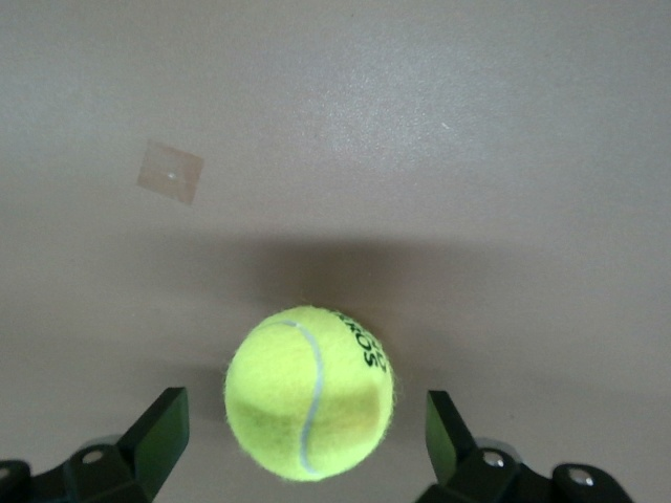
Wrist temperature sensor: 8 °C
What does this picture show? A yellow-green tennis ball sits on a plain grey surface between the open black fingers of a gripper, with a small brownish square patch further away.
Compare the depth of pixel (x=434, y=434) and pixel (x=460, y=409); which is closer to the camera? pixel (x=434, y=434)
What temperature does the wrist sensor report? The wrist sensor reports 8 °C.
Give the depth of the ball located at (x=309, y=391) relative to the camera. around 5.8in
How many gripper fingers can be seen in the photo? Two gripper fingers can be seen.
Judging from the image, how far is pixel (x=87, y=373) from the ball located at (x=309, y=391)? around 5.4in
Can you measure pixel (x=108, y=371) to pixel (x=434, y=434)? around 6.6in
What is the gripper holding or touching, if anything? Nothing, it's open.
